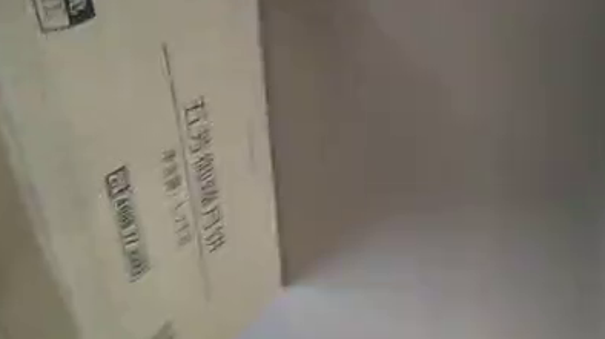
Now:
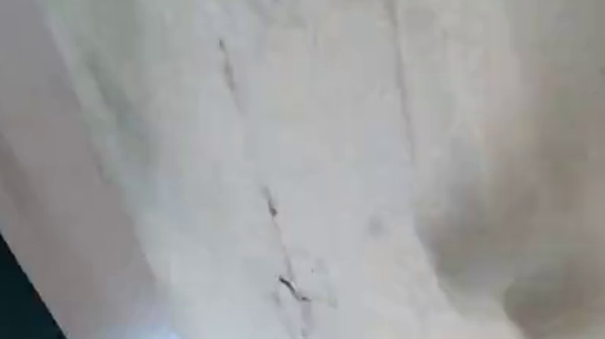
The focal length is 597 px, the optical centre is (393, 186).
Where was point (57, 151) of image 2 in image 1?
out of view
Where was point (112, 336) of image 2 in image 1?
out of view
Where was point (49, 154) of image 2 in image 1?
out of view
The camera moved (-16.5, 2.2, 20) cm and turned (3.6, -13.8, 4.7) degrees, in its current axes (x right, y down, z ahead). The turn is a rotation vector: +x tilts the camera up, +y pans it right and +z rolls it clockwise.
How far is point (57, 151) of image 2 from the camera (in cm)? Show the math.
In image 1: out of view, so can't triangulate
Depth ≈ 78.7 cm
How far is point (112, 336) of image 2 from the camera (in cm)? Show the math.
In image 1: out of view, so can't triangulate
Depth ≈ 103.8 cm
